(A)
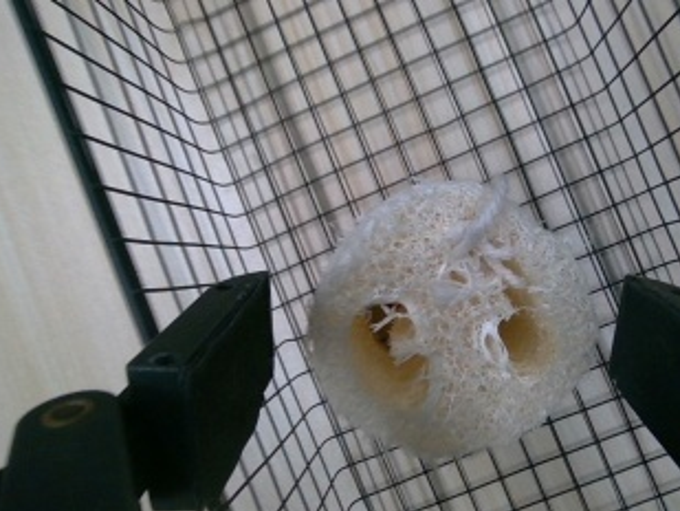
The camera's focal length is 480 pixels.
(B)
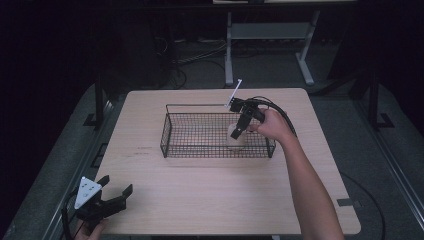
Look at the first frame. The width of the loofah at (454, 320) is 5.9cm.
